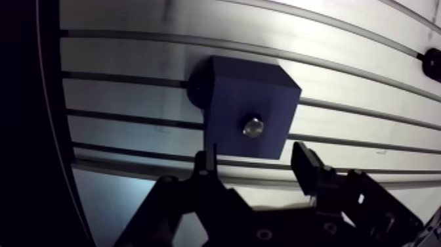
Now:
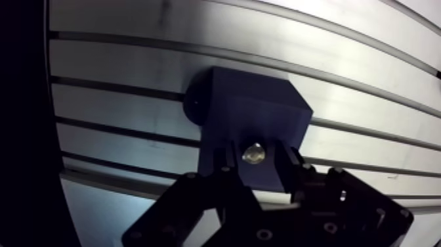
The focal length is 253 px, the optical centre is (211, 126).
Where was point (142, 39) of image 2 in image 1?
[147, 33]
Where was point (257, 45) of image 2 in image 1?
[251, 36]
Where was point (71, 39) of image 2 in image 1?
[80, 37]
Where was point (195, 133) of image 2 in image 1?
[198, 116]
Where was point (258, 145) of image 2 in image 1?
[256, 120]
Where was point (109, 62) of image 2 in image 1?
[117, 55]
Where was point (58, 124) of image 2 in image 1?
[69, 116]
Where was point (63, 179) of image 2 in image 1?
[74, 169]
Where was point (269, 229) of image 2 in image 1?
on the gripper
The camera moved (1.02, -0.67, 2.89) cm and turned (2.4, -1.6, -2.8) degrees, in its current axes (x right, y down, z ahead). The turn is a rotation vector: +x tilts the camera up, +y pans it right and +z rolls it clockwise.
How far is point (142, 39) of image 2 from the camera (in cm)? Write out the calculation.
Same point in image 1: (147, 33)
Lens distortion: too large to triangulate
Estimated depth: about 22.3 cm
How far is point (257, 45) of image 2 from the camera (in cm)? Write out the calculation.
Same point in image 1: (251, 36)
Lens distortion: too large to triangulate
Estimated depth: about 21.8 cm
